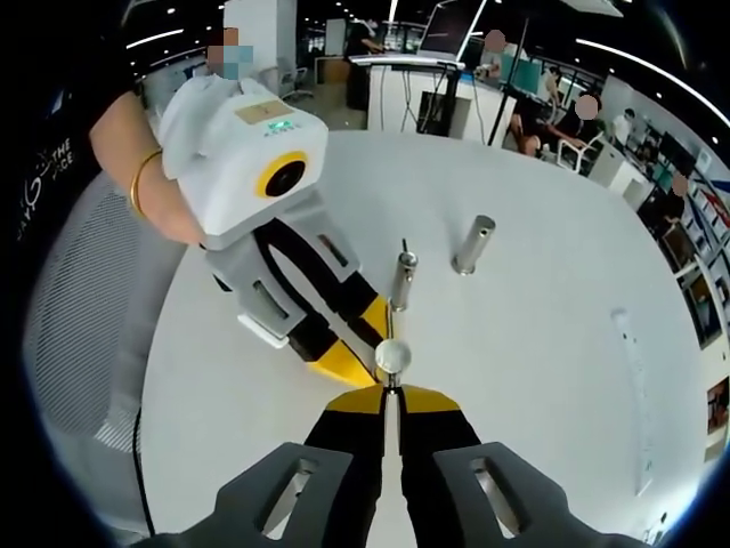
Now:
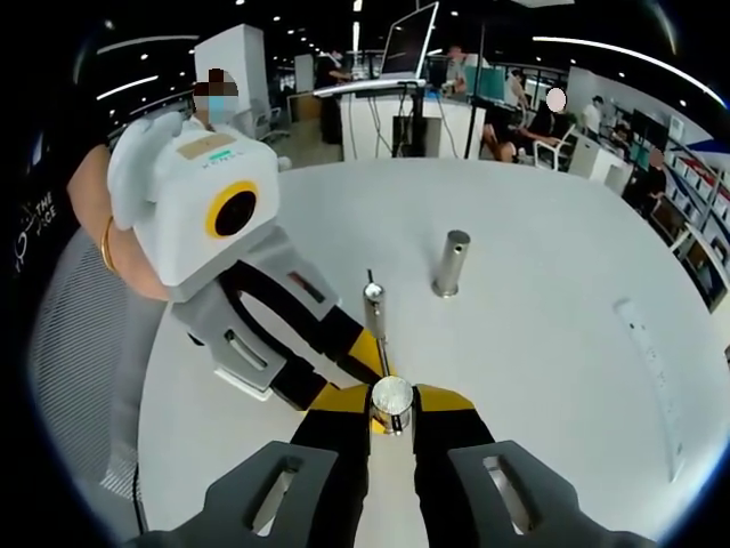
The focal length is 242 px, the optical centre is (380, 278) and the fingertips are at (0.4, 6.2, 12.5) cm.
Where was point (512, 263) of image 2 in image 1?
[527, 254]
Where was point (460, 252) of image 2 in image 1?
[484, 236]
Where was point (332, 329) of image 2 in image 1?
[349, 292]
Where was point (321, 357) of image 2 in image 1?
[334, 316]
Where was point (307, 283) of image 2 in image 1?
[334, 247]
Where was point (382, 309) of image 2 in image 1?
[412, 277]
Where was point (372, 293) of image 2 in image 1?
[407, 261]
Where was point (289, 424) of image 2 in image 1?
[300, 375]
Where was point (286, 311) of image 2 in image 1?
[311, 269]
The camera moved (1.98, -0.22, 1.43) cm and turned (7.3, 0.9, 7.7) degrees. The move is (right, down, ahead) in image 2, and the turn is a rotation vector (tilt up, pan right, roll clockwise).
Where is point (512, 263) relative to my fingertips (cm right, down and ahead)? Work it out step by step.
Match in image 1: (527, 254)
Lens distortion: too large to triangulate
Depth by eye ≈ 25.8 cm
Right of the camera ≈ 15.8 cm
Down from the camera ≈ -1.8 cm
Offset = (right, down, depth) − fingertips = (15.8, -1.8, 25.8) − (0.4, 6.2, 12.5) = (15.4, -8.0, 13.3) cm
Between the fingers? no
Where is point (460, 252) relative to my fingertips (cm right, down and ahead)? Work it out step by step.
Match in image 1: (484, 236)
Lens distortion: too large to triangulate
Depth by eye ≈ 18.5 cm
Right of the camera ≈ 6.4 cm
Down from the camera ≈ -2.0 cm
Offset = (right, down, depth) − fingertips = (6.4, -2.0, 18.5) − (0.4, 6.2, 12.5) = (6.0, -8.2, 6.0) cm
Between the fingers? no
